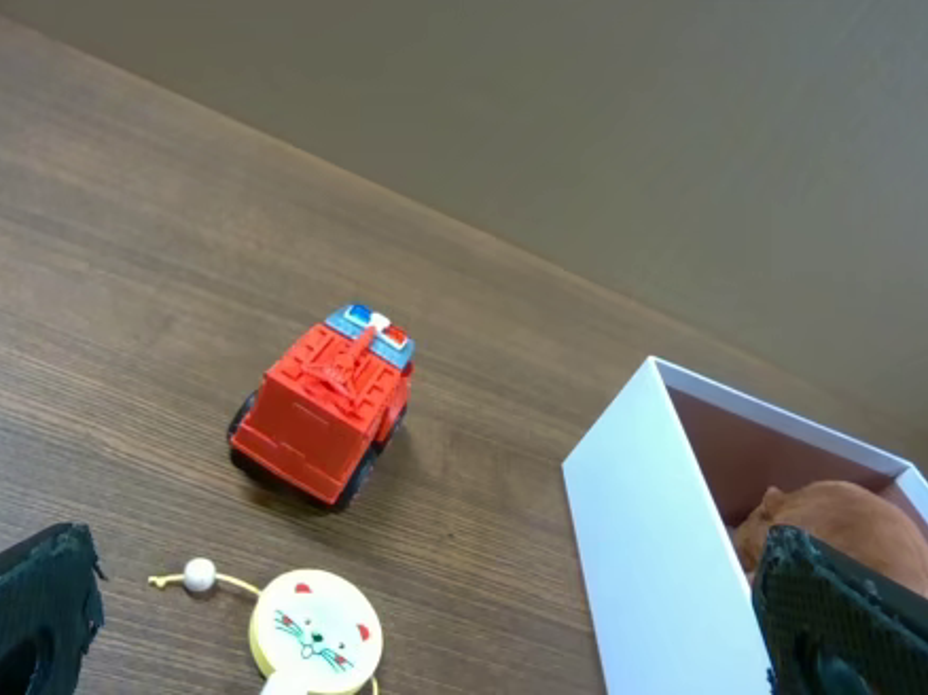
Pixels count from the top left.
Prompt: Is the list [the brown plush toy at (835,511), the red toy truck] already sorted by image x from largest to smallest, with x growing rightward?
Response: Yes

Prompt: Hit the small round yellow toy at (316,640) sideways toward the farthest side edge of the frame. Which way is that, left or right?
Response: Right

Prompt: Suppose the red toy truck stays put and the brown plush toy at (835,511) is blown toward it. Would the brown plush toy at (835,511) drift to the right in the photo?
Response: No

